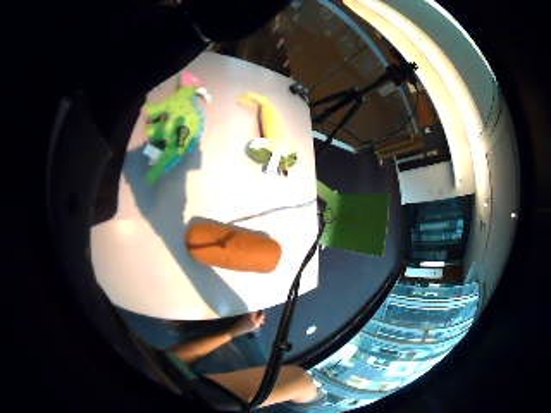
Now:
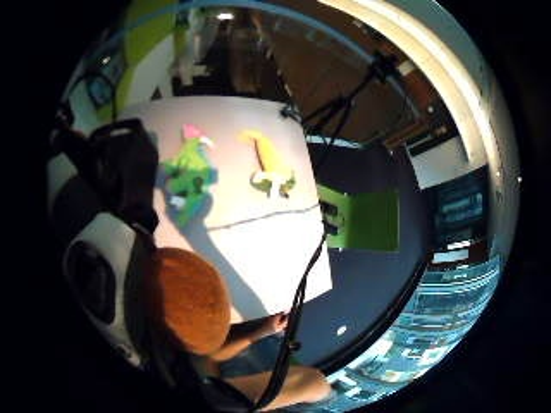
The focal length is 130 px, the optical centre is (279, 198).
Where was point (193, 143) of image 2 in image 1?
[189, 91]
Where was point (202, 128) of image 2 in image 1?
[202, 78]
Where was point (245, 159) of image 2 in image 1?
[244, 122]
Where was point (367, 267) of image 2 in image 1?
[343, 269]
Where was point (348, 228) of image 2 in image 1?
[335, 225]
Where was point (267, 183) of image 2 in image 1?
[265, 153]
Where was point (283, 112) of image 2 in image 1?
[292, 88]
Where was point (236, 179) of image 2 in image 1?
[230, 143]
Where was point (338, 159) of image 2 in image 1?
[330, 158]
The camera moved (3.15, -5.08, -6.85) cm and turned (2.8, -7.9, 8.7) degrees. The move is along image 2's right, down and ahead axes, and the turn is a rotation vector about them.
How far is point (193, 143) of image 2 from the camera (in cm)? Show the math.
Match in image 1: (189, 91)
Lens distortion: too large to triangulate
Depth ≈ 31.2 cm
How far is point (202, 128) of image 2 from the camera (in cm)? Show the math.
Match in image 1: (202, 78)
Lens distortion: too large to triangulate
Depth ≈ 35.8 cm
